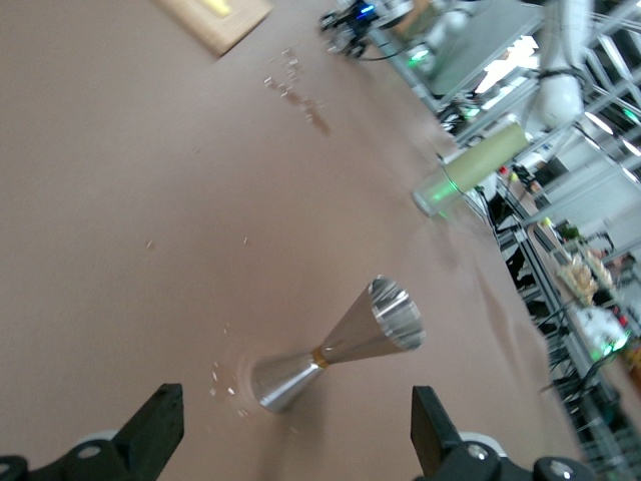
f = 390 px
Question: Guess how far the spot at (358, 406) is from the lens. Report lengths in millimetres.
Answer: 329 mm

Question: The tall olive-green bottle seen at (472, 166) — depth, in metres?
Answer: 0.738 m

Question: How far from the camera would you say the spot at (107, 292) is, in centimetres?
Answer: 22.6 cm

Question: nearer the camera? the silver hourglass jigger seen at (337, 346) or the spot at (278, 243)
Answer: The silver hourglass jigger seen at (337, 346)

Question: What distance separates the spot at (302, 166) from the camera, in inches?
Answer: 19.8 in

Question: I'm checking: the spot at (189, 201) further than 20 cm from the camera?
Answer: Yes

